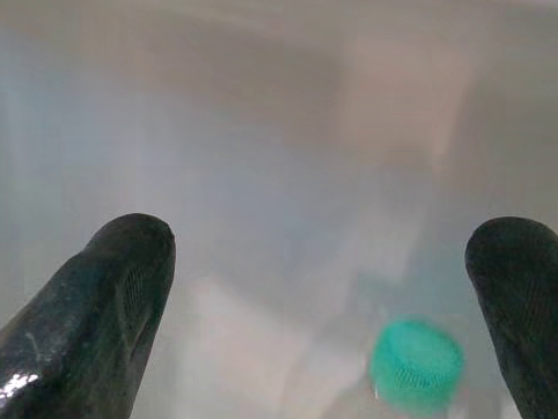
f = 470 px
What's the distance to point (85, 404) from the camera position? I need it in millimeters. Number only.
61
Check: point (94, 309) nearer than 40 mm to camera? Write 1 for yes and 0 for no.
0
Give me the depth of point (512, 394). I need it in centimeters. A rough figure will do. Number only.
8
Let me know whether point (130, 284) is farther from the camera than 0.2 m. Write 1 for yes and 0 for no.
0
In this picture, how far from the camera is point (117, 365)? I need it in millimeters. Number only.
70
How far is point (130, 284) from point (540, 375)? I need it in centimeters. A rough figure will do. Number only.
7
